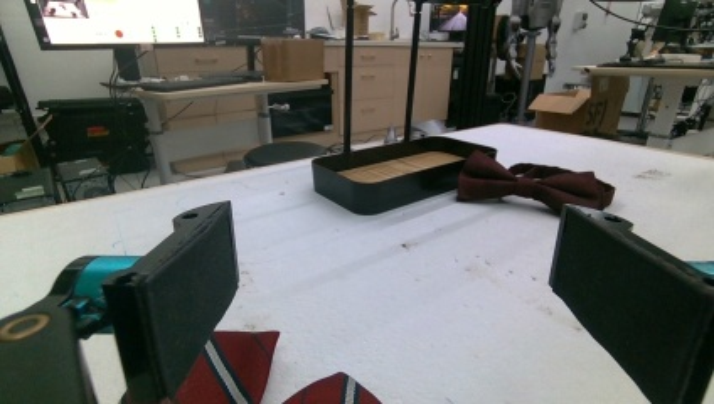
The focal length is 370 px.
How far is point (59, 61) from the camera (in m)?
2.302
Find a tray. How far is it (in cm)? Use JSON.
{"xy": [361, 186], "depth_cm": 31.4}
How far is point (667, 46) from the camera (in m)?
2.196
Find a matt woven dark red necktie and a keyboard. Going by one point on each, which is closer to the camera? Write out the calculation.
Matt woven dark red necktie: pixel (554, 186), depth ~ 32.7 cm
Keyboard: pixel (211, 81), depth ~ 148.9 cm
Compare the depths: 32.7 < 148.9
Closer: matt woven dark red necktie
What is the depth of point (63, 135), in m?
2.186
